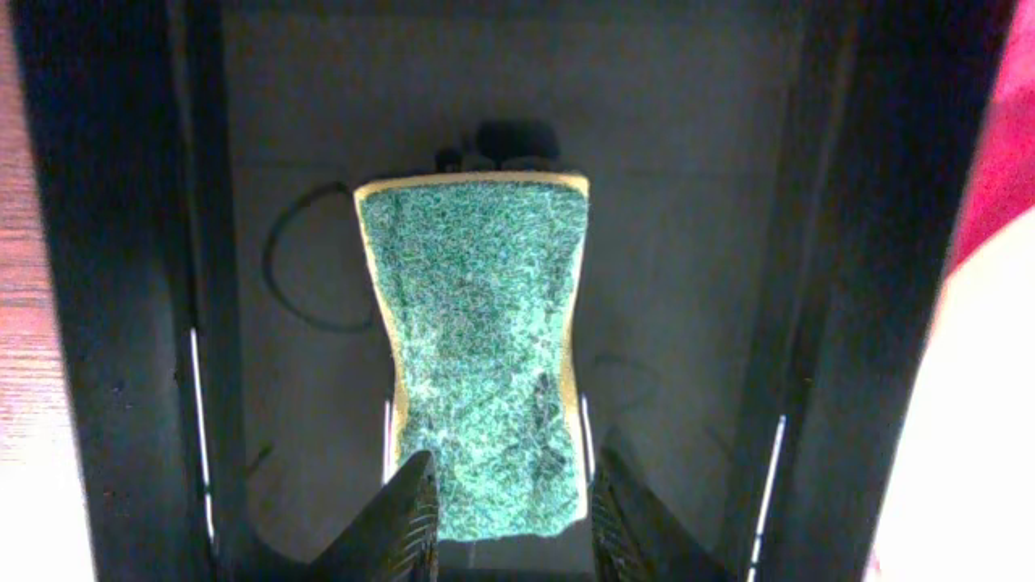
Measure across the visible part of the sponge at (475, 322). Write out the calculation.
Physical span ≈ 9.1 cm
Edges: (471, 173), (482, 538)
Span in pixels = √((482 - 471)² + (538 - 173)²) = 365 px
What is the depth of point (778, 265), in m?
0.149
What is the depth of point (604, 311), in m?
0.151
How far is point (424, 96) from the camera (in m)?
0.136
